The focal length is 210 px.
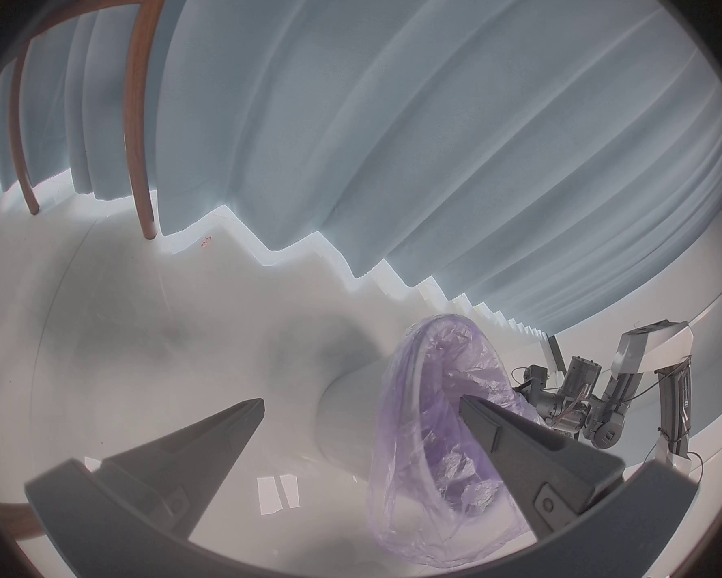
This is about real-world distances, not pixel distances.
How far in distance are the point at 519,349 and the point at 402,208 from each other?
118.5 centimetres

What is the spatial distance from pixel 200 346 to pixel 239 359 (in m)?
0.07

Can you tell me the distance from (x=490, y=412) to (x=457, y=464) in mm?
127

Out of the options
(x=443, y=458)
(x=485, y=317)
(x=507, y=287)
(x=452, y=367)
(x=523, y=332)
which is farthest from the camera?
(x=523, y=332)

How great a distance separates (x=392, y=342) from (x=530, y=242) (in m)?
0.47

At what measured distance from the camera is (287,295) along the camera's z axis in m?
0.40

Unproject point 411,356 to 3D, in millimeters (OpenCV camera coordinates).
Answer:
(43, 58, 173)

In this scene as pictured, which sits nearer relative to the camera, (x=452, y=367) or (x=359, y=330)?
(x=452, y=367)

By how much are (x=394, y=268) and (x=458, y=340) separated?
13.91 inches

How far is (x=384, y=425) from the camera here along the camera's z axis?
145 millimetres

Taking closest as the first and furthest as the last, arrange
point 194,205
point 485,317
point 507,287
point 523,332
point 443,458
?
point 443,458 < point 194,205 < point 507,287 < point 485,317 < point 523,332

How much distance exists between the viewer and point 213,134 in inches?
8.61

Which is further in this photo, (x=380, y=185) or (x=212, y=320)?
(x=380, y=185)

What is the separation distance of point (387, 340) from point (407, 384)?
1.120 feet

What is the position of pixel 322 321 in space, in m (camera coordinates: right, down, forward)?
(-0.078, 0.065, 0.417)

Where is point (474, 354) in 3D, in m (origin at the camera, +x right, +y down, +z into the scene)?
(0.155, 0.087, 0.257)

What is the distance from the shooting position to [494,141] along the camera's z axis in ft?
0.78

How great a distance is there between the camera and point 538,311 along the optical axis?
1.01 metres

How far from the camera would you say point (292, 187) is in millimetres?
297

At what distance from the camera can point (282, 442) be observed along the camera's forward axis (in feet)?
0.87

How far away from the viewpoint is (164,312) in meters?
0.25

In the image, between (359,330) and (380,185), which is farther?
(359,330)

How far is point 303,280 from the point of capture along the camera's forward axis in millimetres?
437
